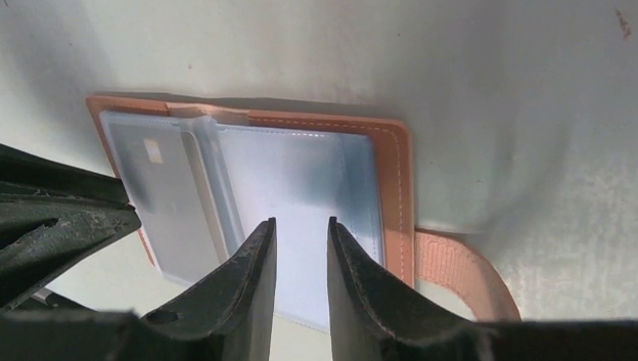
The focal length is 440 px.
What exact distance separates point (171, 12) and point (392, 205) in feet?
0.344

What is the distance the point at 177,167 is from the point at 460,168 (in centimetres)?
12.6

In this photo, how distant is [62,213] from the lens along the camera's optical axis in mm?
182

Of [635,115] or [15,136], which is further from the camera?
[15,136]

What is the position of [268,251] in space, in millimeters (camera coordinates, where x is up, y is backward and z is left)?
(-19, -117, 14)

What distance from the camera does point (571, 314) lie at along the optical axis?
0.140 meters

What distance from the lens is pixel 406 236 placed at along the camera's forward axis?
153 millimetres

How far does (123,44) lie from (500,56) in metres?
0.145

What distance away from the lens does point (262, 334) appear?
0.102 metres

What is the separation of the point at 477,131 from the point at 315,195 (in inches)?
2.44

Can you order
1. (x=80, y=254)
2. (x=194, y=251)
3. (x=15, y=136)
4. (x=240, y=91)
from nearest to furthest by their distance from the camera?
(x=240, y=91) → (x=80, y=254) → (x=194, y=251) → (x=15, y=136)

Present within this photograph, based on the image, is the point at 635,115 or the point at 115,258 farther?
the point at 115,258

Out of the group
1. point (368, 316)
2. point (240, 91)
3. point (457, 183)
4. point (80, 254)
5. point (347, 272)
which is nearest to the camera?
point (368, 316)

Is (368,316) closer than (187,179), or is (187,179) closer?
(368,316)

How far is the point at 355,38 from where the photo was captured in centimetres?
12.9

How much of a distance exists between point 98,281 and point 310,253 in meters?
0.220

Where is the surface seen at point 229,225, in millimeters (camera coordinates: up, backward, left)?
(-20, -199, 41)

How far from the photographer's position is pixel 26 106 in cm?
24.3

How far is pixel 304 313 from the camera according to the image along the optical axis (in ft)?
0.643

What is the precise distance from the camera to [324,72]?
14.0cm

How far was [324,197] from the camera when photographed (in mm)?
160

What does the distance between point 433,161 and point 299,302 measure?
94mm

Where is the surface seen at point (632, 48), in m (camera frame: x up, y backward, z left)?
(0.029, -0.099, -0.070)
